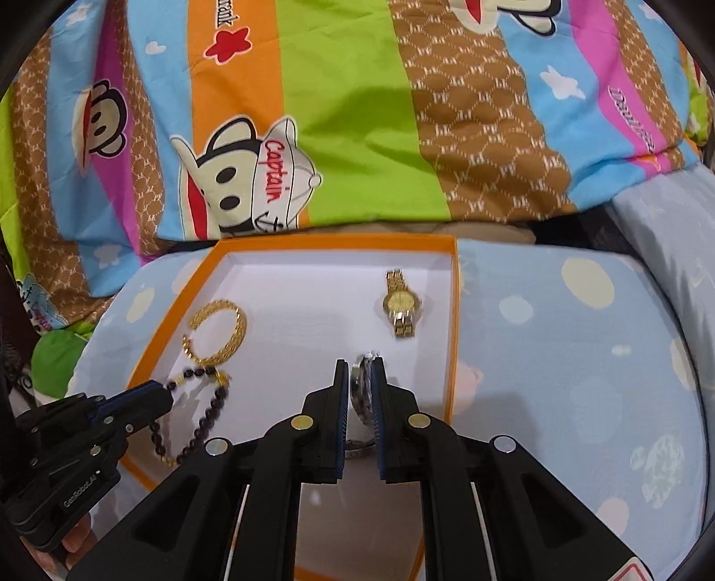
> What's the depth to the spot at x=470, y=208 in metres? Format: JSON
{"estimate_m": 0.265}
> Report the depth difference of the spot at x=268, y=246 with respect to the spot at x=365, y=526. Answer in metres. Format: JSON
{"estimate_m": 0.123}
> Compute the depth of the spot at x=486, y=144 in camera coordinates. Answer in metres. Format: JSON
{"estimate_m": 0.222}
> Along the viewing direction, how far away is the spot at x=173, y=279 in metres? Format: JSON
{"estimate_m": 0.268}
